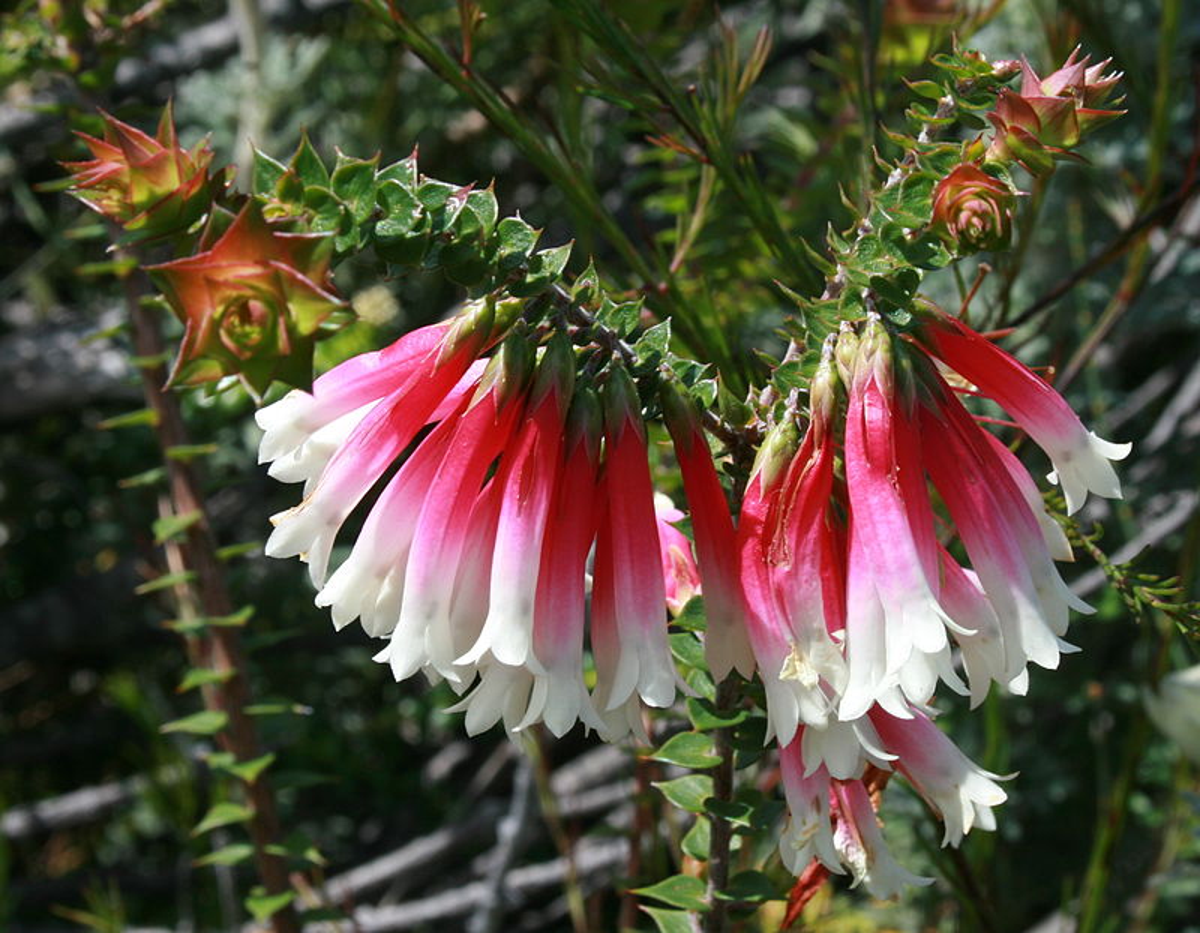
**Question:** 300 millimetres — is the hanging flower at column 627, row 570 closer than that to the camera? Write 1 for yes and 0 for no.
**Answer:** 1

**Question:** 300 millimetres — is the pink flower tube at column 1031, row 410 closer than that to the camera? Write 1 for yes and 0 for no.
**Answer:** 1

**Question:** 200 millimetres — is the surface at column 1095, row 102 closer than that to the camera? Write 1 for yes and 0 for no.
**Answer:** 1

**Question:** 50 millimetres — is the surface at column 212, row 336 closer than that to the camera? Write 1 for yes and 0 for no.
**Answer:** 0

